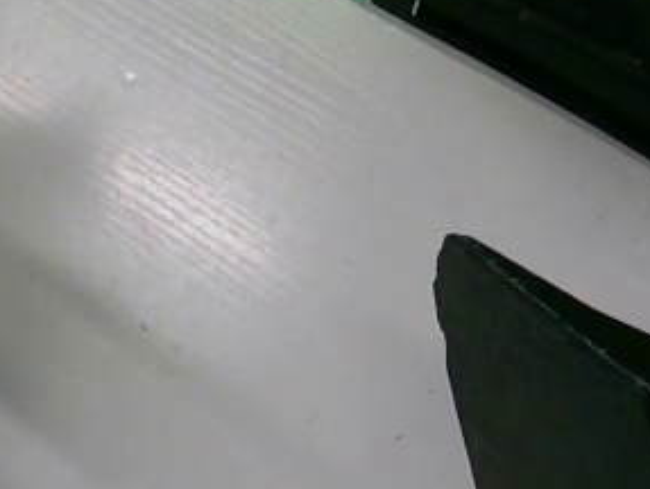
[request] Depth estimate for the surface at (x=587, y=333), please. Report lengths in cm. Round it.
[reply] 10 centimeters
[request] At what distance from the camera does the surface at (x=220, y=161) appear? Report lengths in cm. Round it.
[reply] 34 centimeters
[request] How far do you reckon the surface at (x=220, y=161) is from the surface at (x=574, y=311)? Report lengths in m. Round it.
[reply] 0.24 meters
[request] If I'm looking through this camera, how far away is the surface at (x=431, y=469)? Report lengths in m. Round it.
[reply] 0.33 meters
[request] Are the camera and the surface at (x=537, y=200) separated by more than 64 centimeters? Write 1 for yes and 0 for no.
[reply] 0
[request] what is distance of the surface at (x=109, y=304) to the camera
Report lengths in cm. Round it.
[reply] 36 centimeters
